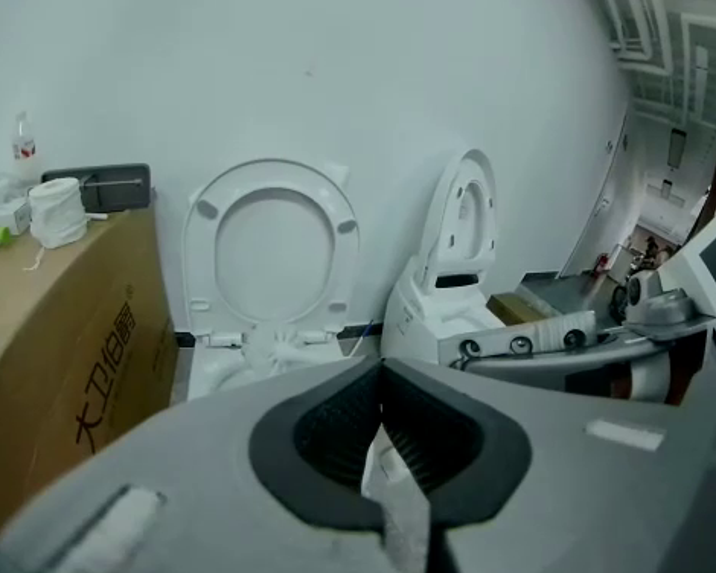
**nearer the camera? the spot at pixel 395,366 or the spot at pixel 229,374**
the spot at pixel 395,366

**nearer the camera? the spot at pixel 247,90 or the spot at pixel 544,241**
the spot at pixel 247,90

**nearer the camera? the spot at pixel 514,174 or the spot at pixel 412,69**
the spot at pixel 412,69

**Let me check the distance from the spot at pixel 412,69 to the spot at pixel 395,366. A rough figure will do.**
about 85 cm

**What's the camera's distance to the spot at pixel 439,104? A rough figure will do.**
about 62 cm

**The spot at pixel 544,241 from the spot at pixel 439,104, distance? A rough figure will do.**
about 152 cm

